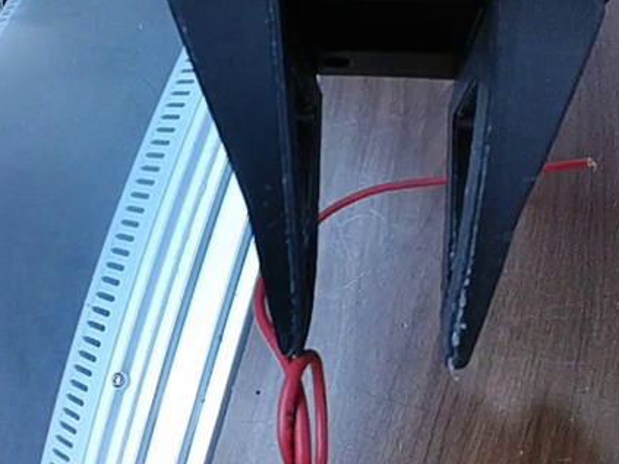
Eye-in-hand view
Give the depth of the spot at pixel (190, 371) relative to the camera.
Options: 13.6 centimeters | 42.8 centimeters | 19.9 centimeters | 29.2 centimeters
29.2 centimeters
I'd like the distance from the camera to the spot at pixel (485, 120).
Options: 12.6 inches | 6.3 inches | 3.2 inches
3.2 inches
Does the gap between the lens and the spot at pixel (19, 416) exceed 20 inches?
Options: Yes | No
No
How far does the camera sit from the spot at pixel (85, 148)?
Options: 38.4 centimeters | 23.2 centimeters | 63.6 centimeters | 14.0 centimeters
38.4 centimeters
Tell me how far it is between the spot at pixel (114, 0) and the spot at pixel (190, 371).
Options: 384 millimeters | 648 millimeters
384 millimeters
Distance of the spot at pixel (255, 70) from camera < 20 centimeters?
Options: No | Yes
Yes
